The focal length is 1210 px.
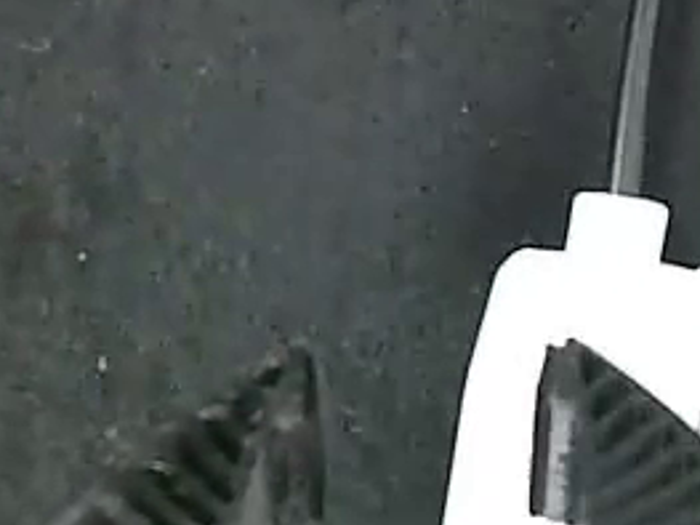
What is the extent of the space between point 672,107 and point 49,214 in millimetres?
75

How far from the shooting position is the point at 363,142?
14.3 cm

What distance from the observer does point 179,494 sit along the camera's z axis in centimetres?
10.8

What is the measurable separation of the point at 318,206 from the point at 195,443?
39 mm

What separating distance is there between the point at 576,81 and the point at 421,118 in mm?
19

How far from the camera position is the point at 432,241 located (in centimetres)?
14.6

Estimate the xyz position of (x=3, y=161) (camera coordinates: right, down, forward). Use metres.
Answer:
(-0.039, -0.012, 0.141)

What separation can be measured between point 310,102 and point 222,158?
0.040 ft

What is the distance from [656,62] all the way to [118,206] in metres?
0.066

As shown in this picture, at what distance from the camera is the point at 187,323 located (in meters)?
0.146

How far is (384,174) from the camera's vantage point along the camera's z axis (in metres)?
0.143

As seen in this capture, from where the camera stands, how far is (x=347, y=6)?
0.139 metres

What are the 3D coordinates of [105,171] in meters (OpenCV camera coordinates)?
(-0.028, -0.011, 0.142)

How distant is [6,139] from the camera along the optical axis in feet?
0.460

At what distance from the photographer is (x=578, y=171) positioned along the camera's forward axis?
0.475 feet

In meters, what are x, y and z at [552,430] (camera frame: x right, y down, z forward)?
(0.020, 0.017, 0.120)

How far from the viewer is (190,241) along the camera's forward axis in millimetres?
144

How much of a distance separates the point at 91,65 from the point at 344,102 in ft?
0.095

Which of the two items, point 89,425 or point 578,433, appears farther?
point 89,425

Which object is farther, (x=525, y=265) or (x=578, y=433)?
(x=525, y=265)
